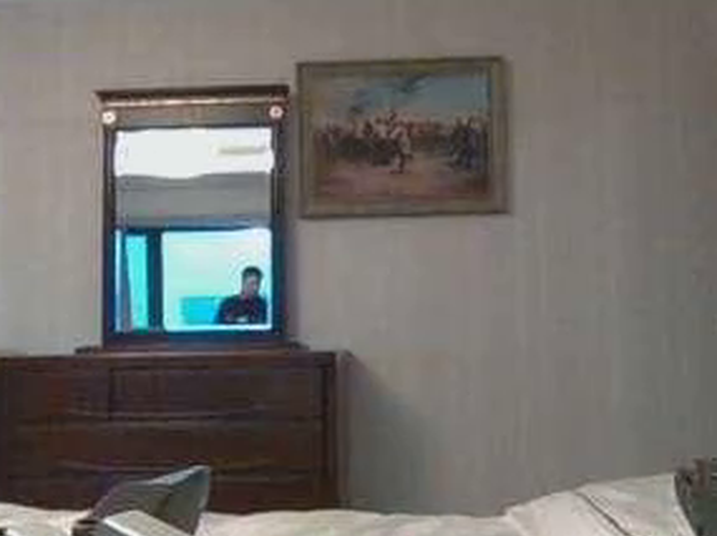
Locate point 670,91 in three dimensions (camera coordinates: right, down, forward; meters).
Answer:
(1.198, -0.676, 3.721)

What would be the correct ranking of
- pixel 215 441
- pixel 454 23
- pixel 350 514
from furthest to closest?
pixel 454 23 → pixel 215 441 → pixel 350 514

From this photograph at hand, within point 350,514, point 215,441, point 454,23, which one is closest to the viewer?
point 350,514

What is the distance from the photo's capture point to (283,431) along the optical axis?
325.6 cm

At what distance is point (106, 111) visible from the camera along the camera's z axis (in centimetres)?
381.7

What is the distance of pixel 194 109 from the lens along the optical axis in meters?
3.805

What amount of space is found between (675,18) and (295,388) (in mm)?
2027

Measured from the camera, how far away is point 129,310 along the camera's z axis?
12.408 feet

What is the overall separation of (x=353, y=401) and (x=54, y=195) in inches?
55.38

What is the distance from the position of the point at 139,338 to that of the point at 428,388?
1.112m

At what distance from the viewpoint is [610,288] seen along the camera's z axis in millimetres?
3689

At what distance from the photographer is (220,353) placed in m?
3.301

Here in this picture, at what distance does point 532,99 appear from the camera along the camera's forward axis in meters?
3.758

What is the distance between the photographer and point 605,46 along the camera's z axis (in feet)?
12.304

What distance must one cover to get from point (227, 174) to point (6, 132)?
0.898 metres

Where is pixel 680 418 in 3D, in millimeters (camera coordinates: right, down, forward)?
(1206, 565, 3636)

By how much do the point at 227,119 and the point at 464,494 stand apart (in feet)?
5.516

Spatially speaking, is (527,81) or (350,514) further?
(527,81)

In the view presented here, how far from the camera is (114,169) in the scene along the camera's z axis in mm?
3820

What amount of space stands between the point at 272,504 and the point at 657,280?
1.644 meters

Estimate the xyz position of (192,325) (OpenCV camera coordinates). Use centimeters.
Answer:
(-62.4, 21.9, 377.0)

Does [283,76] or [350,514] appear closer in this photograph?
[350,514]
